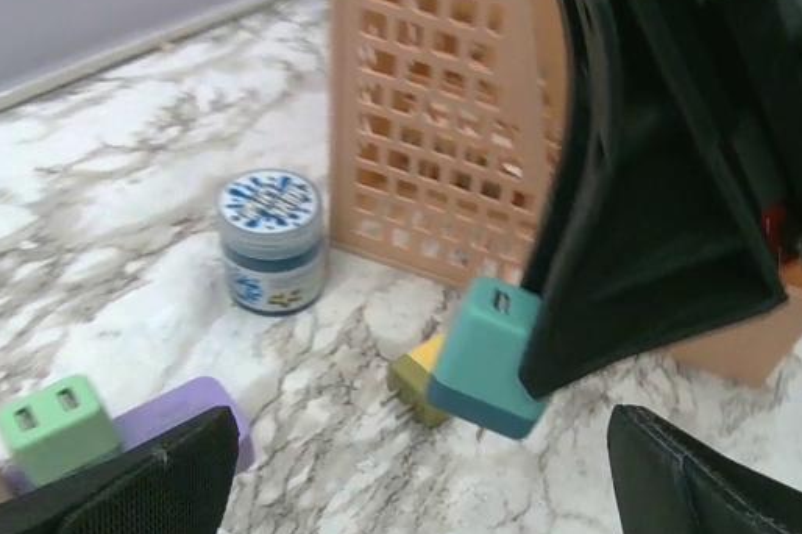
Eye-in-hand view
1. Distance the end effector must still advance to draw even with the small blue-lidded jar located at (272, 210)? No need to be exact.
24 centimetres
2. How far do I need to slide sideways to line up with the small blue-lidded jar located at (272, 210)? No need to be exact.
left: 10 centimetres
